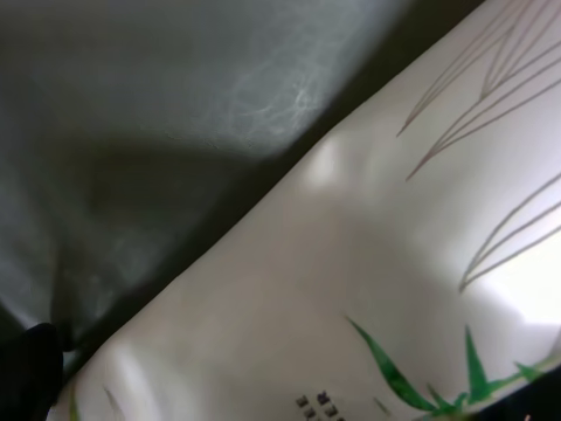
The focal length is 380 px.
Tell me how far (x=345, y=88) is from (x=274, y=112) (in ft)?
0.051

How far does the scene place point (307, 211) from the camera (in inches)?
3.09

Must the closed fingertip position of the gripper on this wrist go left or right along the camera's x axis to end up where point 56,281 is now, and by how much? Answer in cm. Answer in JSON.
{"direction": "left", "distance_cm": 4.6}

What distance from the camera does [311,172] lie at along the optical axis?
0.080 meters

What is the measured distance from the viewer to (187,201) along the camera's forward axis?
0.277 feet

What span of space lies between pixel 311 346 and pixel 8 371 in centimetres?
6.0

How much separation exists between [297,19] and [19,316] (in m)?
0.093

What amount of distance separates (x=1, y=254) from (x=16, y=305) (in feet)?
0.046

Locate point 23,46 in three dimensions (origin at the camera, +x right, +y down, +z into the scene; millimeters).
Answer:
(-48, -31, 68)

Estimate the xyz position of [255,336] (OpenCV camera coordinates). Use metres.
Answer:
(-0.005, 0.025, 0.076)

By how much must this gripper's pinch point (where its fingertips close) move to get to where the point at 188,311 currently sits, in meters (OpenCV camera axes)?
(-0.012, -0.012, -0.015)

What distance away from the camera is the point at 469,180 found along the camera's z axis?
0.070 m

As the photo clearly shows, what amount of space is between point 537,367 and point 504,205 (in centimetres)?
2.8

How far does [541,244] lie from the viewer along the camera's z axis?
0.066 metres

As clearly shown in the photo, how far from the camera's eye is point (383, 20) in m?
0.076

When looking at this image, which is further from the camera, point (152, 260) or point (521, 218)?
point (152, 260)

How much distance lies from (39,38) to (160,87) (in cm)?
2.4

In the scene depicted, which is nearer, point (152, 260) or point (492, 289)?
point (492, 289)

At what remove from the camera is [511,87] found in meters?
0.072

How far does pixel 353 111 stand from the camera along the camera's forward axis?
0.082m

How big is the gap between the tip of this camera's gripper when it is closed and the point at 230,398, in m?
0.021

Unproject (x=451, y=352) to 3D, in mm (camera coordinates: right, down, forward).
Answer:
(30, 25, 68)

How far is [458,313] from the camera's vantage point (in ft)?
0.222
